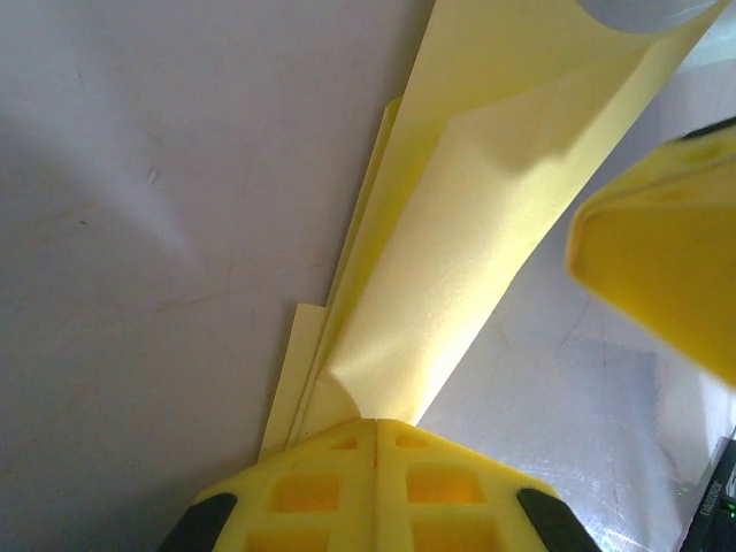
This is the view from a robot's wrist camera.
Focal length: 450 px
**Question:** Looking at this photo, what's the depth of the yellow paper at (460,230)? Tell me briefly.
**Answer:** About 94mm.

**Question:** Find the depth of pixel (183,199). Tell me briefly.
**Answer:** It's roughly 67mm from the lens.

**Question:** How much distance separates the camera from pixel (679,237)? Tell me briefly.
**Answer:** Roughly 65mm.

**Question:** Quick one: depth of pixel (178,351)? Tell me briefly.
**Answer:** Somewhere near 69mm.

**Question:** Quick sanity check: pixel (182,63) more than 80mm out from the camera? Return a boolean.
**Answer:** False

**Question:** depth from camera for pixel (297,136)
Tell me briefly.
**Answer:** Pixel (297,136) sits about 79mm away.

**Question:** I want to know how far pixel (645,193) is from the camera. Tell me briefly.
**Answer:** 75mm from the camera.

